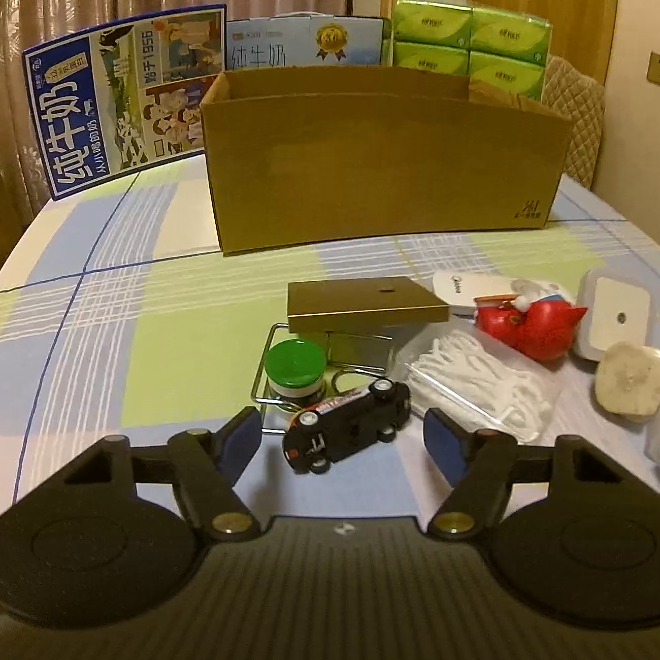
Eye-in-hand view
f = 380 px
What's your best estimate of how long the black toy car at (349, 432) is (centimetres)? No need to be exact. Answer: 7 cm
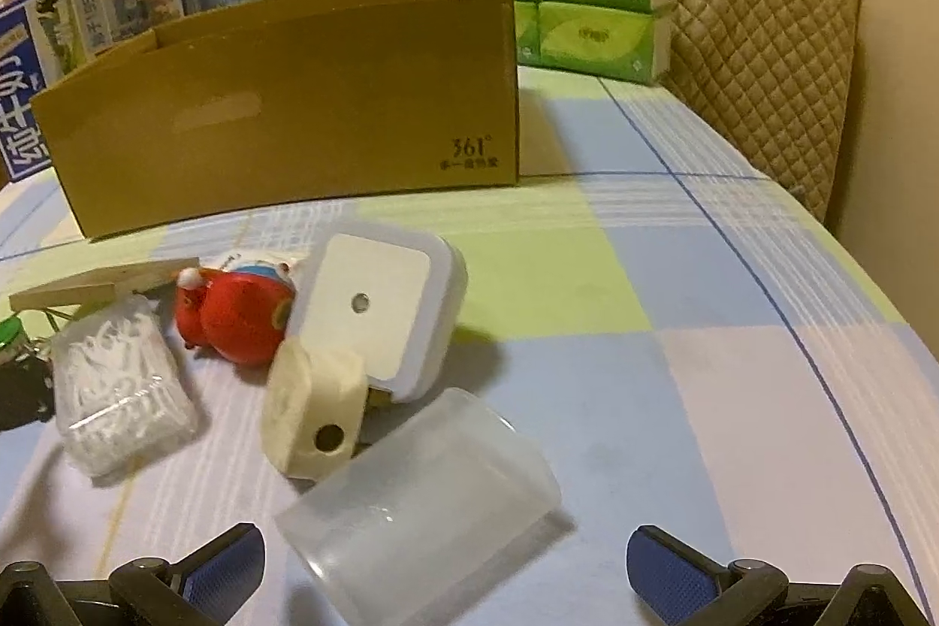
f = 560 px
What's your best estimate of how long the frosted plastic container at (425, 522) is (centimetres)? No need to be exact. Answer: 8 cm
